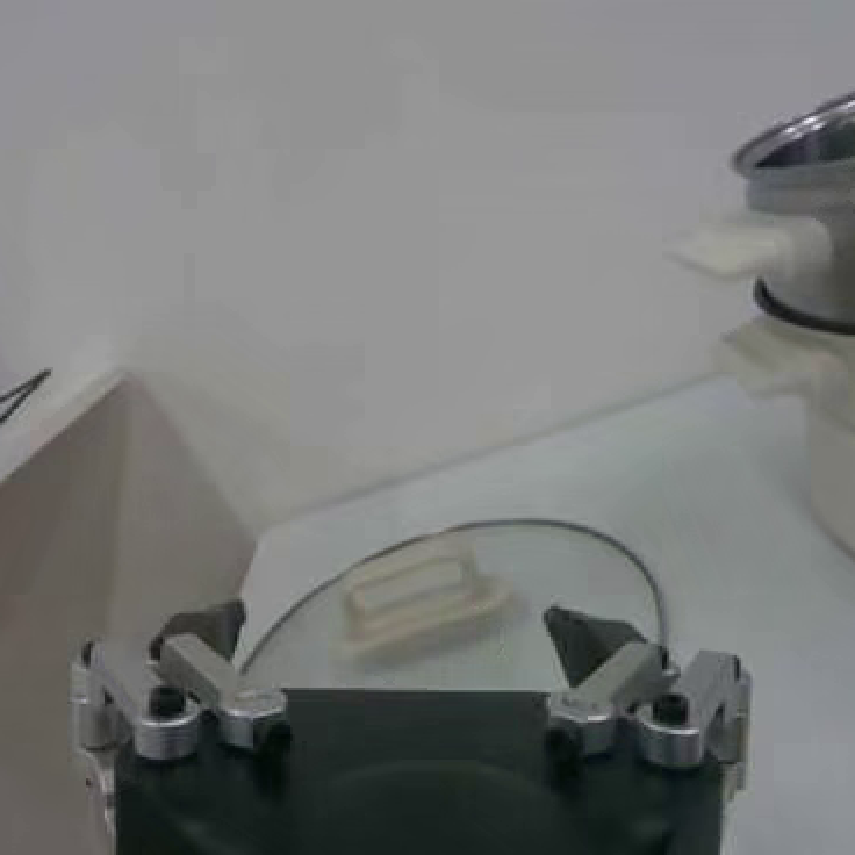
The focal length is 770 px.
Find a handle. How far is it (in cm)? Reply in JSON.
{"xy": [770, 247], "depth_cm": 32.8}
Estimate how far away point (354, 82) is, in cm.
62.7
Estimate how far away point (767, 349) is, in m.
0.38
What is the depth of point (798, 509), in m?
0.47
